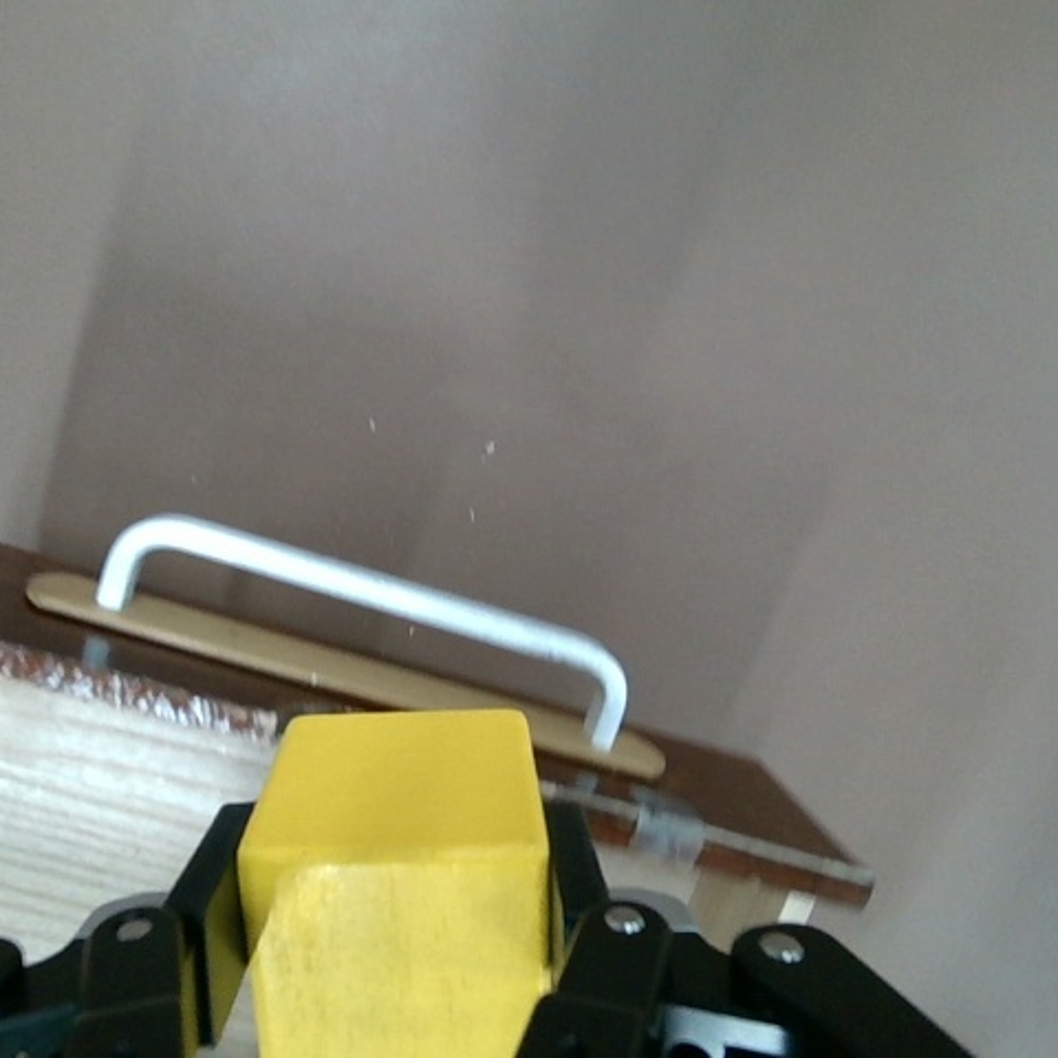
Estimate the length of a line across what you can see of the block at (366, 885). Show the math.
Real span: about 4.9 cm
Opposite edges: (239, 888), (552, 883)
Span in the image = sqrt((552 - 239)^2 + (888 - 883)^2) = 313 px
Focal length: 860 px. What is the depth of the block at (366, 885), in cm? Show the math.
Depth = focal length * real span / span in the image = 860 * 4.9 / 313 = 13.5 cm
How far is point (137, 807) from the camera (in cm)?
29.8
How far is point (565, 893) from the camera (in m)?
0.124
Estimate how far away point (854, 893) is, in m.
0.252
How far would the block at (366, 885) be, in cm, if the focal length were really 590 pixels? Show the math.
Depth = focal length * real span / span in the image = 590 * 4.9 / 313 = 9.2 cm
